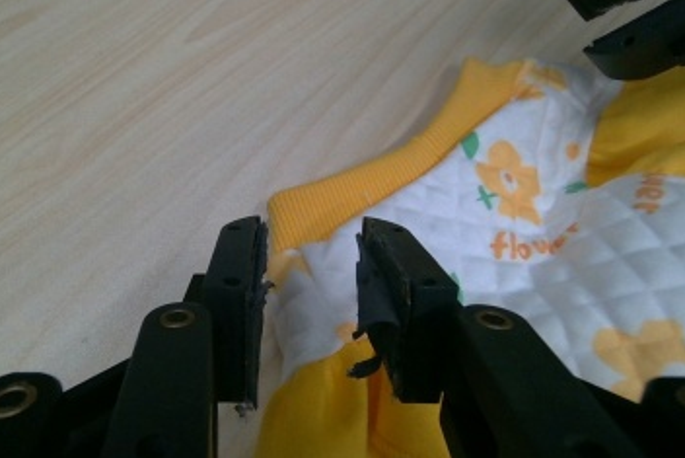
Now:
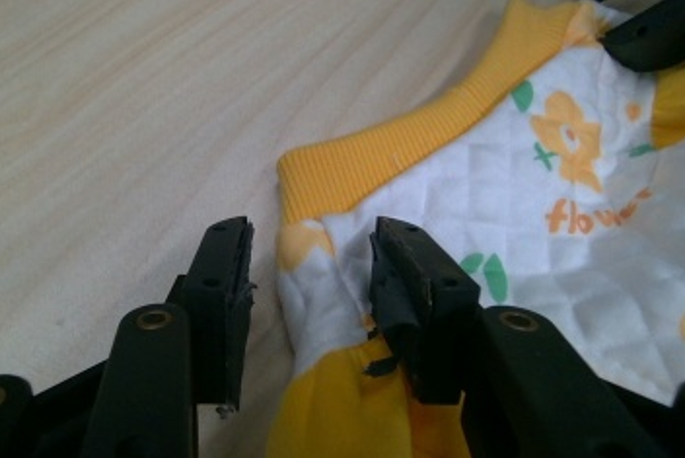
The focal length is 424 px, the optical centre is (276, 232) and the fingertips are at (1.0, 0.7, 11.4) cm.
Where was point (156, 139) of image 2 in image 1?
[164, 181]
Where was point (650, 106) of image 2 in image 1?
[588, 147]
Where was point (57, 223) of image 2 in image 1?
[81, 255]
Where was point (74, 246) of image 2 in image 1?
[96, 275]
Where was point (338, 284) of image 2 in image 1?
[316, 299]
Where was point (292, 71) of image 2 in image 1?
[281, 120]
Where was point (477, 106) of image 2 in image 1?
[435, 152]
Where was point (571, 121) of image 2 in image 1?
[510, 166]
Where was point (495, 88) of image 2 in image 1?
[449, 137]
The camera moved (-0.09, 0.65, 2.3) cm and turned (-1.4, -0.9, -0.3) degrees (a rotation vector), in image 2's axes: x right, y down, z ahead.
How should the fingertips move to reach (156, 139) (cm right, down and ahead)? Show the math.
In image 1: (164, 181)
Lens distortion: small
Without the rotation = (164, 181) rotated by (1.4, 0.9, 0.3) degrees = (171, 170)
Disparity in y = 170 - 139 = 31 px
Pixels from centre = 170 - 232 = -62 px
Depth = (focal length * move down - pixels from centre * move ahead) / disparity = (424 * 0.65 - (-62) * 2.3) / 31 = (275.6 - (-142.6)) / 31 = 418.2 / 31 = 13.5 cm
Right of the camera = (x - centre x) * depth / focal length = (156 - 276) * 13.5 / 424 = -3.8 cm
Down from the camera = (y - centre y) * depth / focal length = (139 - 232) * 13.5 / 424 = -3.0 cm
From the fingertips = (right, down, depth) - fingertips = (-3.8, -3.0, 13.5) - (1.0, 0.7, 11.4) = (-4.8, -3.7, 2.1) cm
Would the fingertips close on that exact spot? no
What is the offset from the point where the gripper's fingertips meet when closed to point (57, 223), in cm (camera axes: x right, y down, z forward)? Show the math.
In image 1: (81, 255)
Lens distortion: small
Without the rotation = (81, 255) rotated by (1.4, 0.9, 0.3) degrees = (89, 244)
Disparity in x = 89 - 57 = 32 px
Pixels from centre = 89 - 276 = -187 px
Depth = (focal length * move right - pixels from centre * move ahead) / disparity = (424 * (-0.09) - (-187) * 2.3) / 32 = (-38.16 - (-430.1)) / 32 = 391.94 / 32 = 12.2 cm
Right of the camera = (x - centre x) * depth / focal length = (57 - 276) * 12.2 / 424 = -6.3 cm
Down from the camera = (y - centre y) * depth / focal length = (223 - 232) * 12.2 / 424 = -0.3 cm
From the fingertips = (right, down, depth) - fingertips = (-6.3, -0.3, 12.2) - (1.0, 0.7, 11.4) = (-7.3, -1.0, 0.8) cm
Would the fingertips close on that exact spot? no
